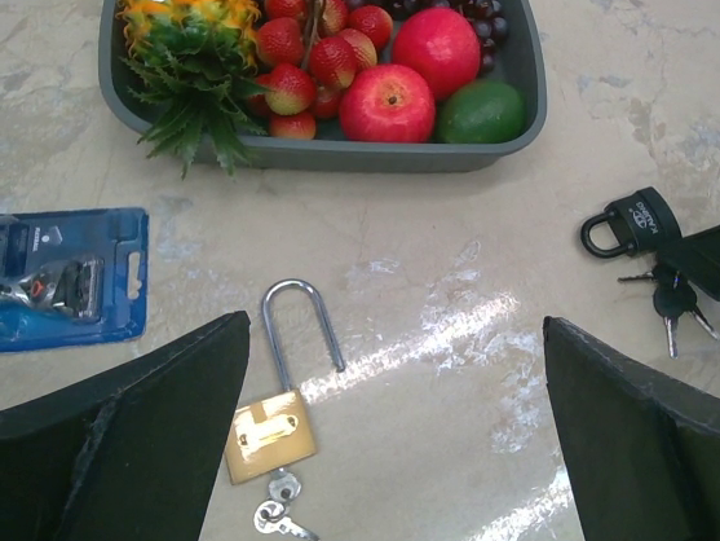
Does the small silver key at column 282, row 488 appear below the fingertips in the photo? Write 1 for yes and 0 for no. 1
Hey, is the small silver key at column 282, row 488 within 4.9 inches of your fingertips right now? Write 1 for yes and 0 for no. 0
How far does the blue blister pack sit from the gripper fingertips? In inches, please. 12 inches
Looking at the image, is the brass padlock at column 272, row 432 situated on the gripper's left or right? left
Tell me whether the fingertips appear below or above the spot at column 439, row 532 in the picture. above
